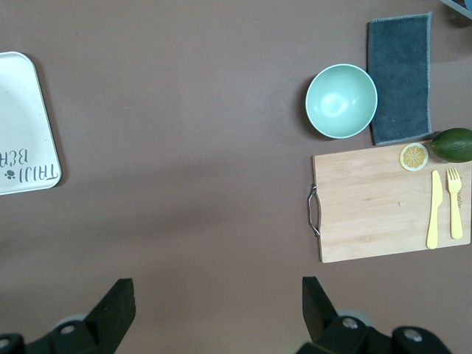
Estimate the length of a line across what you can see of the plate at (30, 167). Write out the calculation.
Actual span ≈ 25.6 cm
Edge pixels: (30, 60), (30, 190)
Apparent span = 190 - 60 = 130 px
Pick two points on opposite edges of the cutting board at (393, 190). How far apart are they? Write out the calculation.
Actual span ≈ 23.5 cm
Edge pixels: (389, 146), (400, 252)
Apparent span = sqrt((400 - 389)^2 + (252 - 146)^2) = 107 px
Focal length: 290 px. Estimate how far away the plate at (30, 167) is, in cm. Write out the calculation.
Depth = focal length * actual span / apparent span = 290 * 25.6 / 130 = 57.1 cm
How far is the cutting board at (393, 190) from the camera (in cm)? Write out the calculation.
Depth = focal length * actual span / apparent span = 290 * 23.5 / 107 = 63.7 cm
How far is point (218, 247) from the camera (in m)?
0.620
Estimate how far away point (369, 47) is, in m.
0.552
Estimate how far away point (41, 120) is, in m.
0.563
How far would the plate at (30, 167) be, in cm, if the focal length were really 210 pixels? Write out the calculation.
Depth = focal length * actual span / apparent span = 210 * 25.6 / 130 = 41.4 cm
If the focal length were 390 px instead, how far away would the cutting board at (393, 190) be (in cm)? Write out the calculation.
Depth = focal length * actual span / apparent span = 390 * 23.5 / 107 = 85.7 cm
